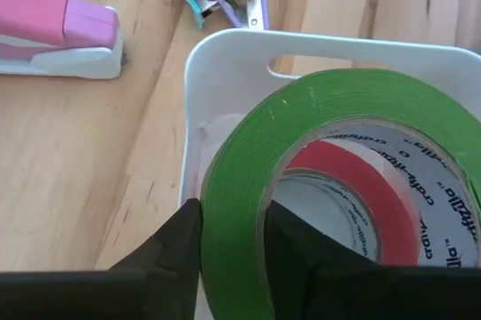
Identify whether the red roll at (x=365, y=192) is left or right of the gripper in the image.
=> right
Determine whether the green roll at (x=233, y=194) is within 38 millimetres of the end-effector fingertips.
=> yes
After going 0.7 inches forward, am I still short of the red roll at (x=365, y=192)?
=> yes
